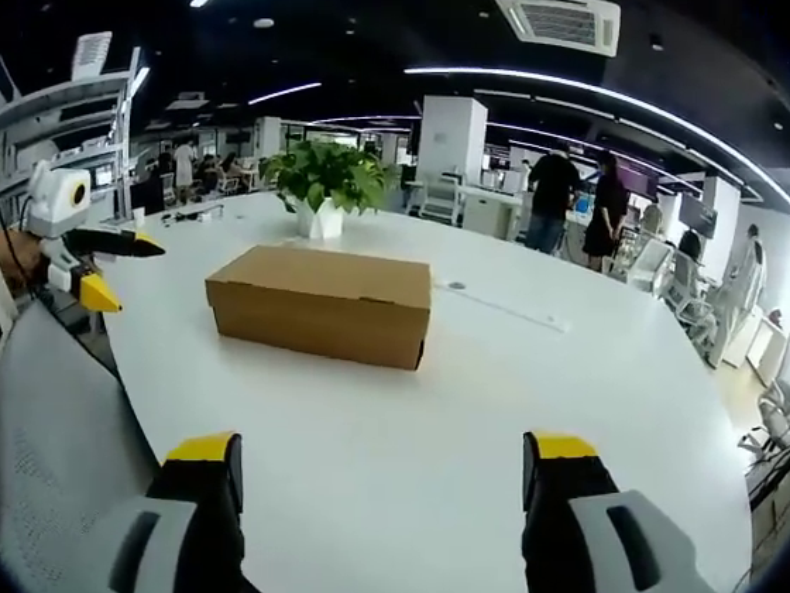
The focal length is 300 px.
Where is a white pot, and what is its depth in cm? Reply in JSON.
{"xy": [326, 223], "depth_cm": 84.1}
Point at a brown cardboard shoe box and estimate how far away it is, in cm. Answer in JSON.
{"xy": [342, 305], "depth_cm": 33.9}
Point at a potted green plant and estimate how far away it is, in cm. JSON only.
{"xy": [326, 181], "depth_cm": 74.5}
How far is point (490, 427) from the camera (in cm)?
29.0
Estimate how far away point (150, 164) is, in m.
3.98
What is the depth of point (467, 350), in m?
0.42
